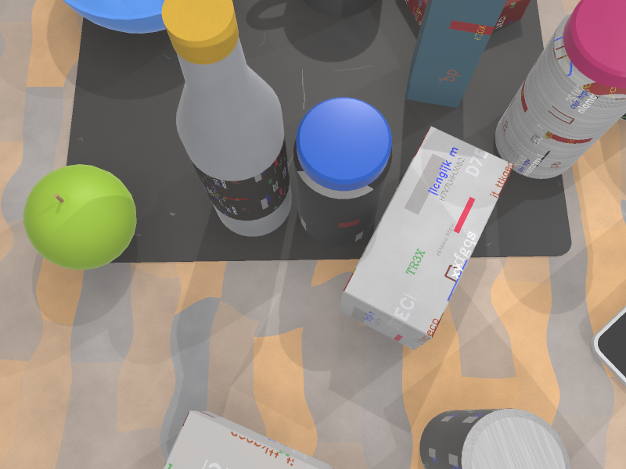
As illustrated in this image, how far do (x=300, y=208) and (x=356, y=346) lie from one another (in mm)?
110

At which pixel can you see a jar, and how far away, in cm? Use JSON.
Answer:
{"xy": [341, 169], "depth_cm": 34.0}

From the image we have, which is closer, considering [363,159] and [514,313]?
[363,159]

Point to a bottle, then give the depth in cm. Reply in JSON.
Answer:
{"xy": [228, 119], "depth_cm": 30.3}

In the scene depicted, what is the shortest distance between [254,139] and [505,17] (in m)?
0.296

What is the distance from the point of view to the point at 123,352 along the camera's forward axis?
43.9cm

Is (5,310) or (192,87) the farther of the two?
(5,310)

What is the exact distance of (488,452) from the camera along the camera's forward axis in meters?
0.291

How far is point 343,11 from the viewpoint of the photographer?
0.512 m

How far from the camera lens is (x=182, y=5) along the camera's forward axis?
25.0 cm

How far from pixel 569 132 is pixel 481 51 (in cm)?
8.2

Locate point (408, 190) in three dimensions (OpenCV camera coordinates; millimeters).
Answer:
(63, -29, 393)

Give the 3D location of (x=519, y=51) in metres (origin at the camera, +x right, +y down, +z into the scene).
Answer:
(0.175, -0.155, 0.508)

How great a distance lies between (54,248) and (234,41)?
0.716 ft

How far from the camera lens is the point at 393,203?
391 millimetres

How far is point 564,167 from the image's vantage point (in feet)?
1.482

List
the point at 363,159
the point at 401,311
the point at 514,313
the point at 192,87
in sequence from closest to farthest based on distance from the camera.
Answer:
the point at 192,87 < the point at 363,159 < the point at 401,311 < the point at 514,313

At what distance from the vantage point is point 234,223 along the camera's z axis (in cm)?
43.6

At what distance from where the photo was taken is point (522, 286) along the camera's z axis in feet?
1.480
